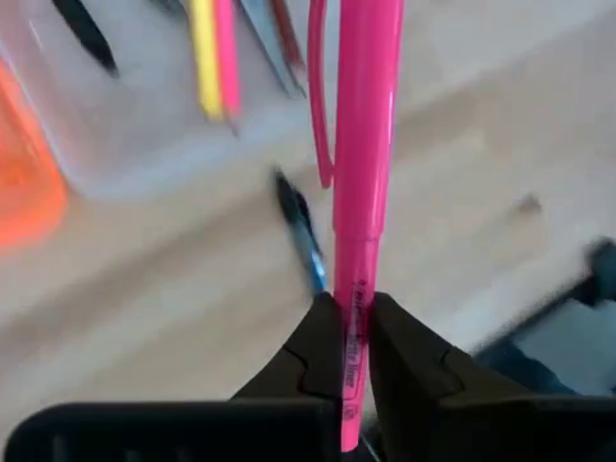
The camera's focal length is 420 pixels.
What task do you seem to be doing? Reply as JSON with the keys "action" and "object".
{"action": "picking up or moving", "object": "pink pen"}
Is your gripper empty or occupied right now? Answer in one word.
Occupied
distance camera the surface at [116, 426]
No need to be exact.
Close to 36 millimeters.
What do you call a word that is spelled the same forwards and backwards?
A word spelled the same forwards and backwards is called a palindrome.
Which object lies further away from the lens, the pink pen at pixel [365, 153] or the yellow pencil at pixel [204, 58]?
The yellow pencil is the more distant one.
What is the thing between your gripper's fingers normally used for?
It is normally used for writing or drawing.
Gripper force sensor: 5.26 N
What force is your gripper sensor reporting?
5.26 N
